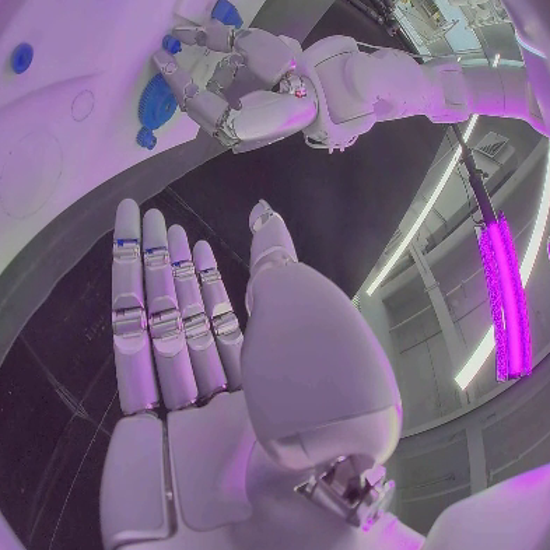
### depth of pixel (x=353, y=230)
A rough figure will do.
104 cm

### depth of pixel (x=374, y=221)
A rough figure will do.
102 cm

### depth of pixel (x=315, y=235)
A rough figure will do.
105 cm

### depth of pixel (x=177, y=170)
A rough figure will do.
35 cm

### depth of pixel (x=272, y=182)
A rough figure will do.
87 cm

